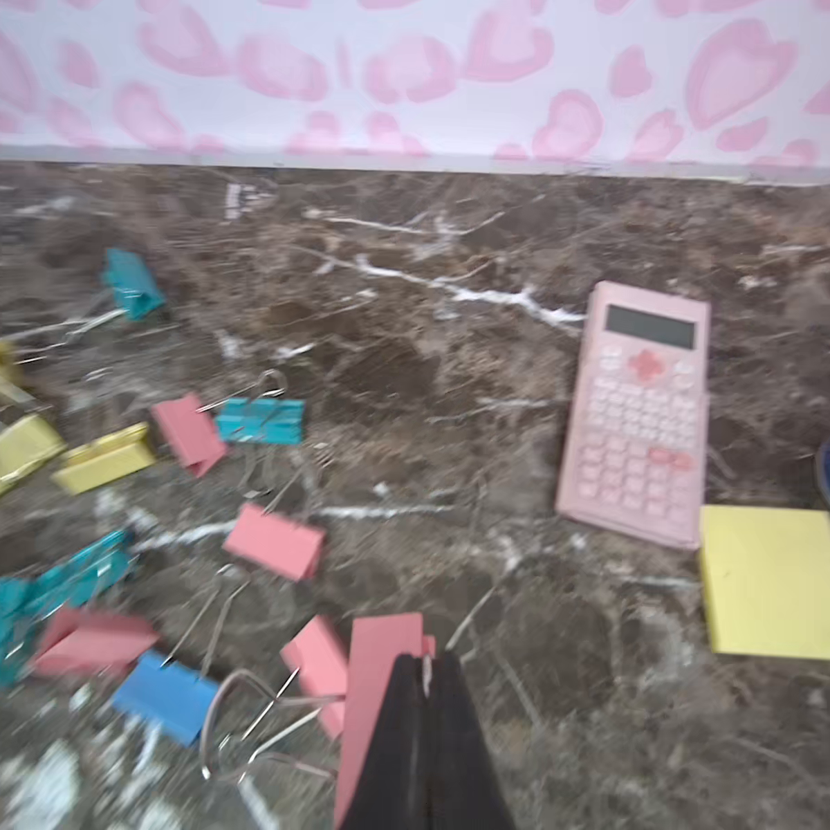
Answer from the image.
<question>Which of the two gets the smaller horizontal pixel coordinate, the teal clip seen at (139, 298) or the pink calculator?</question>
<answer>the teal clip</answer>
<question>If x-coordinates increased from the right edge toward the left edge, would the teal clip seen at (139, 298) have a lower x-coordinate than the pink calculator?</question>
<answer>no</answer>
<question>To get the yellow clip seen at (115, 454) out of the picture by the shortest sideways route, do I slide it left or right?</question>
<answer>left</answer>
